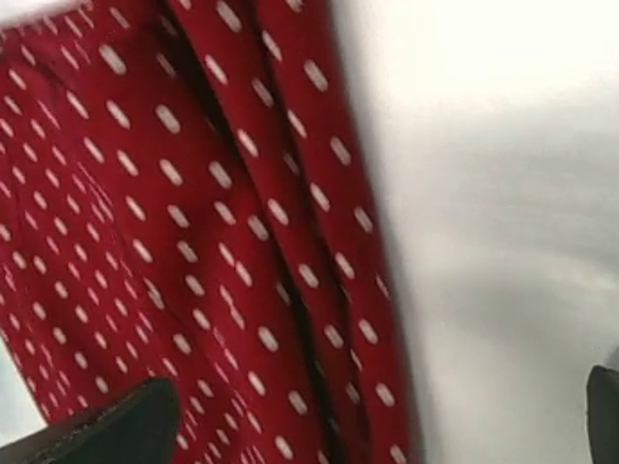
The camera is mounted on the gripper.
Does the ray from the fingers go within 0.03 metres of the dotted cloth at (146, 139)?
Nope

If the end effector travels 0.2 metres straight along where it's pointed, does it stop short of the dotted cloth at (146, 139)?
Nope

